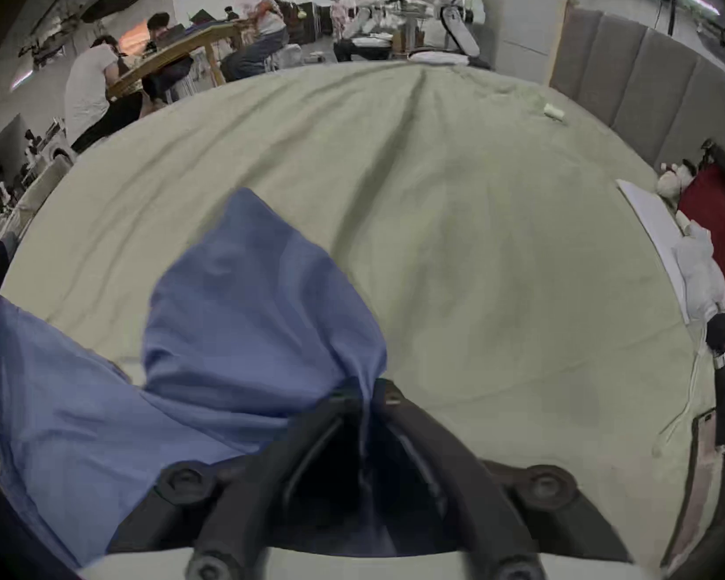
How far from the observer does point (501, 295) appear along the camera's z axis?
0.137m

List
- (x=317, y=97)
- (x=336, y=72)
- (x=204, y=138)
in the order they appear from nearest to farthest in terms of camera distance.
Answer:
(x=204, y=138), (x=317, y=97), (x=336, y=72)

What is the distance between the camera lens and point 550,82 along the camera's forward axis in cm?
47.1

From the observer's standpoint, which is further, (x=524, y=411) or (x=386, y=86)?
(x=386, y=86)

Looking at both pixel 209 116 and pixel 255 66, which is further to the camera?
pixel 255 66

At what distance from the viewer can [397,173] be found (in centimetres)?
19.6

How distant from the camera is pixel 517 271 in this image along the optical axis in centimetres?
14.5

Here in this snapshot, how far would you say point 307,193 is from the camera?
186 mm

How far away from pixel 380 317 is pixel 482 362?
0.196 feet

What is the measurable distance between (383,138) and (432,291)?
0.182 metres

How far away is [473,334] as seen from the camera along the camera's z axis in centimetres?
12.7

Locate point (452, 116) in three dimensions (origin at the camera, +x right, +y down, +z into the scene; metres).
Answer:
(0.120, -0.230, 0.266)

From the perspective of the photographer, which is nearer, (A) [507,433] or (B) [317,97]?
(A) [507,433]

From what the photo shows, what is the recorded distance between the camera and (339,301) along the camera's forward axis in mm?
126

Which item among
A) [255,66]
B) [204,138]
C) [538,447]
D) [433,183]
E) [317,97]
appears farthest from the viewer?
[255,66]

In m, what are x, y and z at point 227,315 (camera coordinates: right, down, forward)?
(-0.073, 0.015, 0.124)

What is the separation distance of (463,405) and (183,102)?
36.44 inches

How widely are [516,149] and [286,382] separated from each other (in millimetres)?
318

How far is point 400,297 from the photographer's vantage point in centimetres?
13.9

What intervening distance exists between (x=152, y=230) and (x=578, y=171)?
1.584 ft

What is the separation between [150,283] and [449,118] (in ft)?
1.219

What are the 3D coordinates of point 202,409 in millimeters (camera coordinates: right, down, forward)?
(-79, 60, 100)

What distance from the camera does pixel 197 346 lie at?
0.371ft
